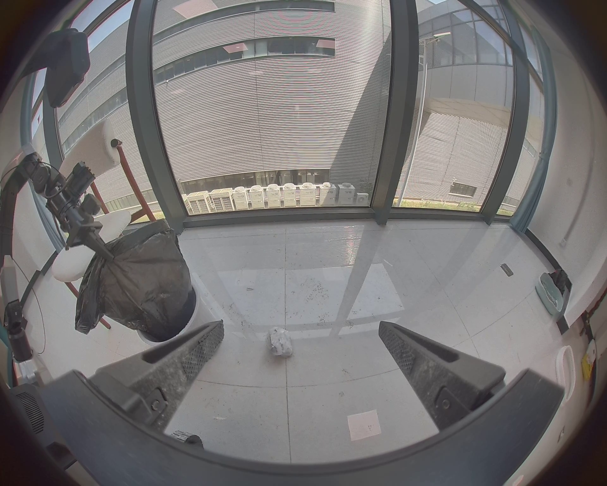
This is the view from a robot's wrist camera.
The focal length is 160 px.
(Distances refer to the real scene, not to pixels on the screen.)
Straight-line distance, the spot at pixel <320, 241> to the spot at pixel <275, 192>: 46 centimetres.
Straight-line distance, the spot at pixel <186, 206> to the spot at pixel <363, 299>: 133 centimetres.
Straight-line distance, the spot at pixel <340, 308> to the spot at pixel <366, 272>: 25 centimetres.
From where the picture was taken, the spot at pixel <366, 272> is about 78 centimetres away.
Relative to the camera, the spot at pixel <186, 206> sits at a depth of 108 centimetres.
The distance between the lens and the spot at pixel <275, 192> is 108 centimetres.
